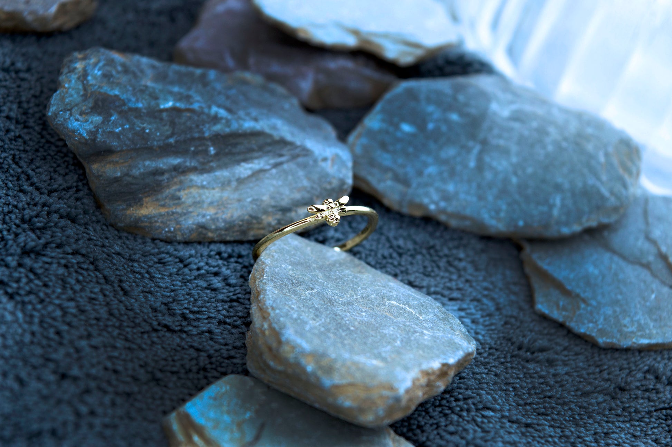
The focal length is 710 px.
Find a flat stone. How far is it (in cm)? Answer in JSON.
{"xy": [193, 148], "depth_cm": 11.2}
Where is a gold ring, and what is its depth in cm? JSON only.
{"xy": [328, 218], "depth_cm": 10.8}
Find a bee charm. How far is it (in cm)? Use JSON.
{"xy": [330, 210], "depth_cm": 10.8}
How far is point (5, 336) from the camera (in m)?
0.093
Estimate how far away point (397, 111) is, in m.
0.134
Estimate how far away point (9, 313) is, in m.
0.095
